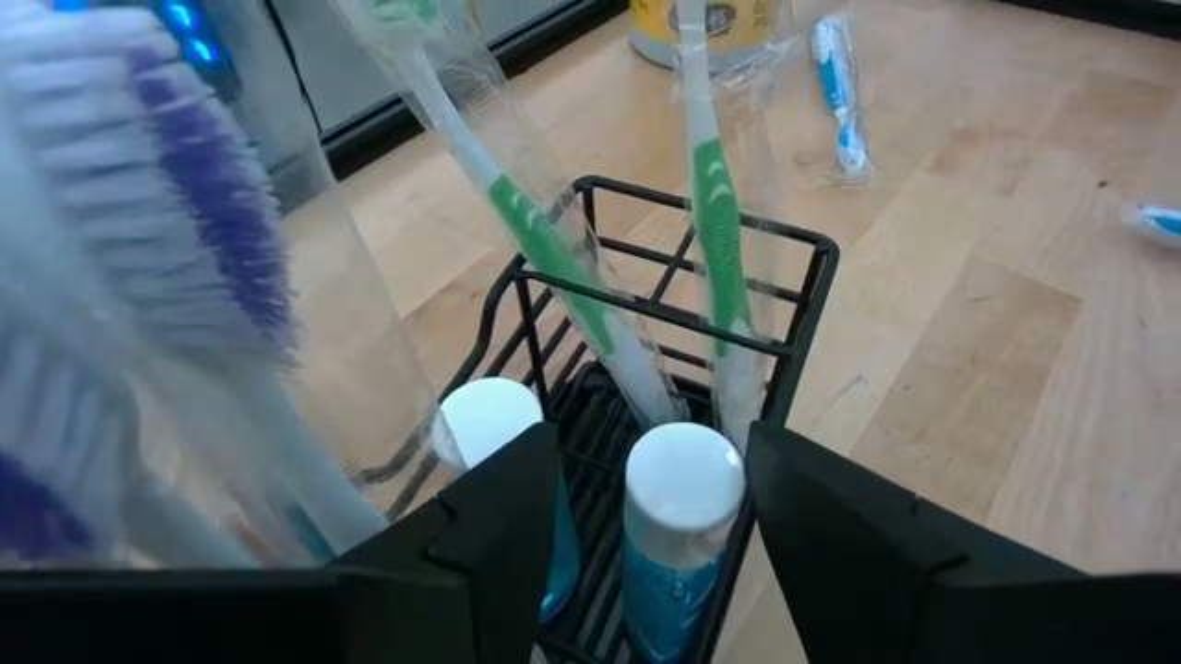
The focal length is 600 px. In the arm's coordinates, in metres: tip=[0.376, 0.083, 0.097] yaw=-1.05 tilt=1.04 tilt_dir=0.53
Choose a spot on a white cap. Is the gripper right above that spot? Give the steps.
White cap: pixel (687, 480)
Spot straight below the gripper: (649, 454)
Error right in the image ≈ 0.006 m
Error up in the image ≈ -0.006 m
Image right, in the arm's axes = (cos(yaw), sin(yaw)) = (cos(-1.05), sin(-1.05)) = (0.498, -0.867)
Image up, in the arm's axes = (-sin(yaw), cos(yaw)) = (0.867, 0.498)
Move = error right × image right + error up × image up = 0.006 × (0.498, -0.867) + (-0.006) × (0.867, 0.498) = (-0.002, -0.008) m
Goal = tip + move = (0.376, 0.083) + (-0.002, -0.008) = (0.374, 0.075) m
Distance to move = √((-0.002)² + (-0.008)²) = 0.008 m
Lined up (within 0.02 m)? 0.008 < 0.02, so yes
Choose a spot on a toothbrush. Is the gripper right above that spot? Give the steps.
Toothbrush: pixel (715, 196)
Spot straight below the gripper: (649, 454)
Error right in the image ≈ 0.018 m
Error up in the image ≈ 0.061 m
Image right, in the arm's axes = (cos(yaw), sin(yaw)) = (cos(-1.05), sin(-1.05)) = (0.498, -0.867)
Image up, in the arm's axes = (-sin(yaw), cos(yaw)) = (0.867, 0.498)
Move = error right × image right + error up × image up = 0.018 × (0.498, -0.867) + 0.061 × (0.867, 0.498) = (0.062, 0.015) m
Goal = tip + move = (0.376, 0.083) + (0.062, 0.015) = (0.438, 0.098) m
Distance to move = √(0.062² + 0.015²) = 0.064 m
Lined up (within 0.02 m)? 0.064 ≥ 0.02, so no
